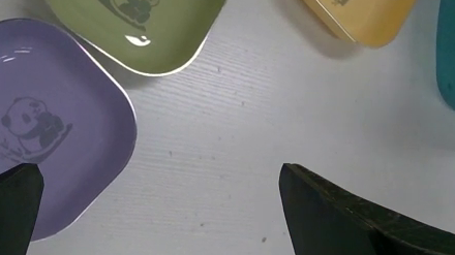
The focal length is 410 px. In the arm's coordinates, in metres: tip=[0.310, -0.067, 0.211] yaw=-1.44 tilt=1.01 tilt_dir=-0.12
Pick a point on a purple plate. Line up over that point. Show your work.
Purple plate: at (21, 96)
Going straight down, the gripper lands at: (81, 166)
Error right in the picture ≈ -0.047 m
Error up in the picture ≈ 0.055 m
Picture right, in the arm's axes = (cos(yaw), sin(yaw)) = (cos(-1.44), sin(-1.44)) = (0.130, -0.991)
Picture up, in the arm's axes = (-sin(yaw), cos(yaw)) = (0.991, 0.130)
Move = error right · picture right + error up · picture up = -0.047 · (0.130, -0.991) + 0.055 · (0.991, 0.130) = (0.048, 0.054) m
Goal = tip + move = (0.310, -0.067) + (0.048, 0.054) = (0.358, -0.013) m
Length of the move = √(0.048² + 0.054²) = 0.072 m
Lined up before the move (within 0.02 m)? 0.072 ≥ 0.02, so no
